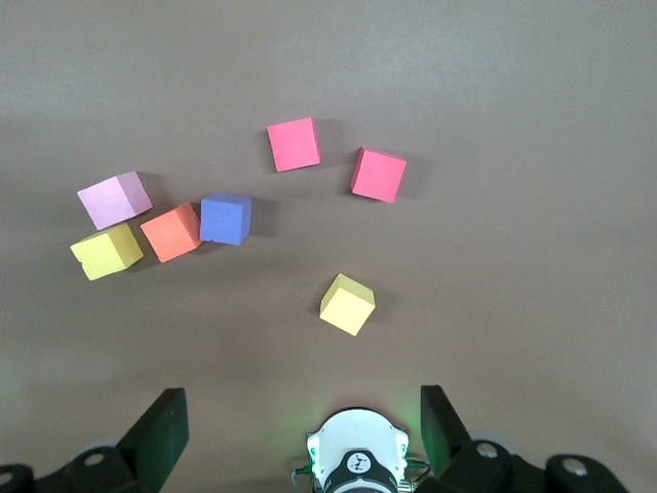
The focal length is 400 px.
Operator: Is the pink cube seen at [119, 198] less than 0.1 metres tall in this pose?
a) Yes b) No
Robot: a
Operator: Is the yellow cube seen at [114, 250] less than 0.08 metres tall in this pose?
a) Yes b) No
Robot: a
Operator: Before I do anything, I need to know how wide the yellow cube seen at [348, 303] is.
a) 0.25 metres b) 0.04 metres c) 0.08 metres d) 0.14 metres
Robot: c
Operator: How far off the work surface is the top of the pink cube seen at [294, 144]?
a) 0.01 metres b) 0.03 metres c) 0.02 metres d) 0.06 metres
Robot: d
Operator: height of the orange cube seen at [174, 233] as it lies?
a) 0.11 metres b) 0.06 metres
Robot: b
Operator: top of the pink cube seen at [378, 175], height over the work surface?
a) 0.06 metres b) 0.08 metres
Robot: a
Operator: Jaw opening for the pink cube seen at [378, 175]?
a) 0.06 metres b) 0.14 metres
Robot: a
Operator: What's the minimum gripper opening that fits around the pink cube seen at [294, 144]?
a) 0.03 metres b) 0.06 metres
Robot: b
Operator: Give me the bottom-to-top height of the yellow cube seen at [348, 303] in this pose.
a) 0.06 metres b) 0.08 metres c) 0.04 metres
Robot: a
